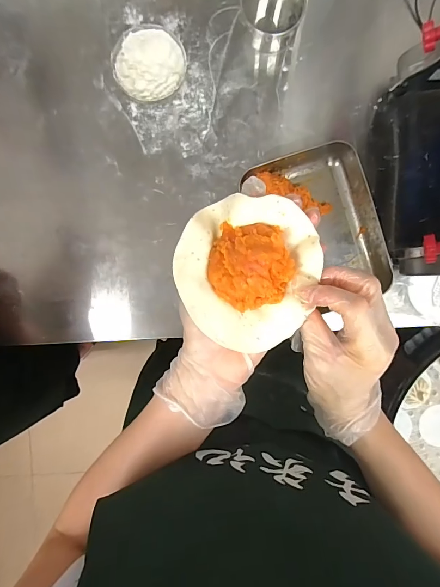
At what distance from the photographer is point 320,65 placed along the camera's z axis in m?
0.858

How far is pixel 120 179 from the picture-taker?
1.876ft

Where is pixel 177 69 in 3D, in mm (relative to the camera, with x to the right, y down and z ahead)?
(-66, -348, 539)

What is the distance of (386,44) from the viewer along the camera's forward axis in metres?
0.719

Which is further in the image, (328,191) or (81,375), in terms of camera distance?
(81,375)

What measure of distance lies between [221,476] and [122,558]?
0.293ft

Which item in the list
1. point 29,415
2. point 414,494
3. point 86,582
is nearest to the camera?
point 86,582

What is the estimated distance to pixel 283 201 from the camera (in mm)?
267

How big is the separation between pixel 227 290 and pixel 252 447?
155 mm

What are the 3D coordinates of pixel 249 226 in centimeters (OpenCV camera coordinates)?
(2.3, -5.2, 27.3)

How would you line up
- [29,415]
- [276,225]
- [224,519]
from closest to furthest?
[224,519]
[276,225]
[29,415]

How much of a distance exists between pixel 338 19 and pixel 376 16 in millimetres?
91

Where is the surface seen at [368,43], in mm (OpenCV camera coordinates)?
(322, -539, 749)

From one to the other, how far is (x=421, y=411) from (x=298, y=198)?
0.763 meters

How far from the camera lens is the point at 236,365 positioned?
0.277m

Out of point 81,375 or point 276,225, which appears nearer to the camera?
point 276,225

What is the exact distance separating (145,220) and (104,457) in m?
0.374

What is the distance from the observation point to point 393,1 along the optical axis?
0.665 meters

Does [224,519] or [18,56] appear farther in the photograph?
[18,56]

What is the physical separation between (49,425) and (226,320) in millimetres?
1412

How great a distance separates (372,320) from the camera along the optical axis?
250 millimetres

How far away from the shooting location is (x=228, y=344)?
0.276 metres

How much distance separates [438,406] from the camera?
0.805m
